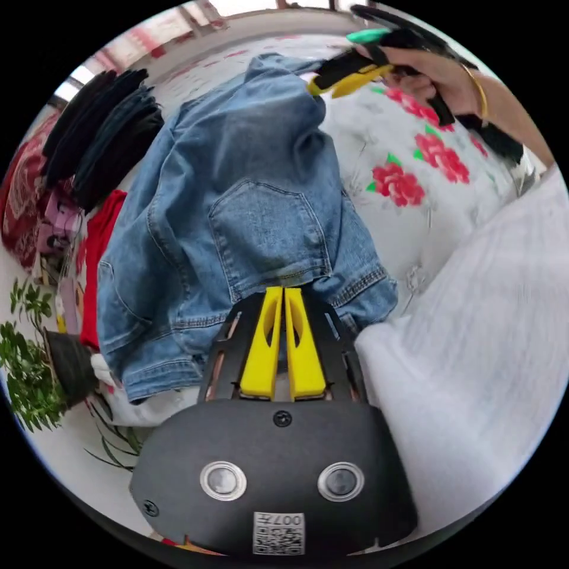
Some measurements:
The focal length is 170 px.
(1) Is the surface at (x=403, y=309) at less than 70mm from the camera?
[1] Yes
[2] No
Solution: 2
